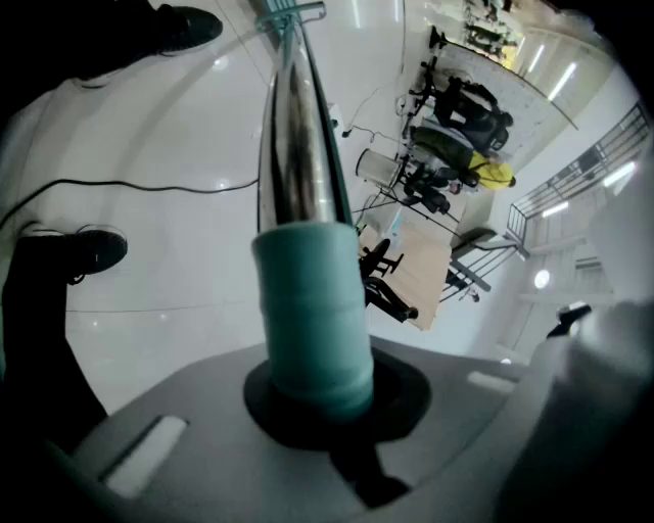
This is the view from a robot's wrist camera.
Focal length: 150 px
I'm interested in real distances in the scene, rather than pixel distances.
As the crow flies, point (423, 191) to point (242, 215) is 2.68 meters.
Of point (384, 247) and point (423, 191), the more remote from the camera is point (423, 191).
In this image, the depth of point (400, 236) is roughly 2.16 meters.
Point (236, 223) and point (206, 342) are 0.68 meters apart.
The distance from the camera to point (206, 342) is 0.65 meters.
